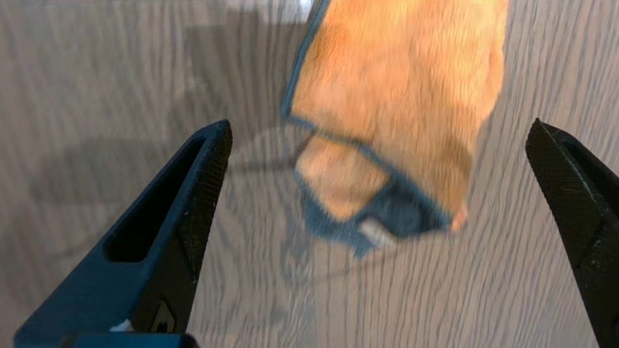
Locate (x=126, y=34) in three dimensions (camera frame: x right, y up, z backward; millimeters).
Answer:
(-91, 70, -209)

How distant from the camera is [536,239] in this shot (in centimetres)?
27.7

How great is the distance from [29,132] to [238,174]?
0.110m

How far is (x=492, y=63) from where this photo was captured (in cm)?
20.0

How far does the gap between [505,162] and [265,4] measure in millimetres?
169

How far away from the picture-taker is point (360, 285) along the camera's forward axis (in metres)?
0.300

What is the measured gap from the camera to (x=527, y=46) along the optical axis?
8.29 inches

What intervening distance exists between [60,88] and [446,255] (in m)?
0.254

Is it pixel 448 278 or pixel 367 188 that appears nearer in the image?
pixel 367 188

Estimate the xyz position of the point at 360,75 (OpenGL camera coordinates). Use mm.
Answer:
(26, 50, -203)

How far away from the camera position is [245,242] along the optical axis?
27.9cm

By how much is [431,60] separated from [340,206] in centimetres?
9.0

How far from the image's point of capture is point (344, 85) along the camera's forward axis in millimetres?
207

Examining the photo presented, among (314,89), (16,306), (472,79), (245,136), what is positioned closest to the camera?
(472,79)

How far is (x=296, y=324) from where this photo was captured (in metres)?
0.320

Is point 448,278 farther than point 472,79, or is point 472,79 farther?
point 448,278

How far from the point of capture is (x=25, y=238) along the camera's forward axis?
0.261 meters

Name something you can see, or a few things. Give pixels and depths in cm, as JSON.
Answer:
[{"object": "cloth", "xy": [399, 69], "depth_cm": 19.6}]
